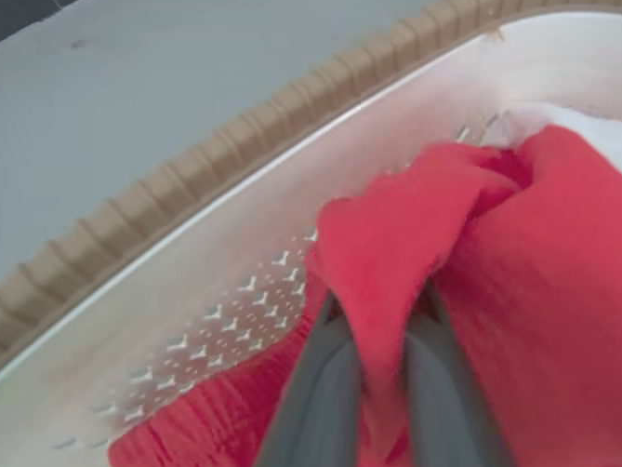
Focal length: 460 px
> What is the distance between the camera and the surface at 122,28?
295 mm
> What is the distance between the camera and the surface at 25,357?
116 mm
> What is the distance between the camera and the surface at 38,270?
107 mm
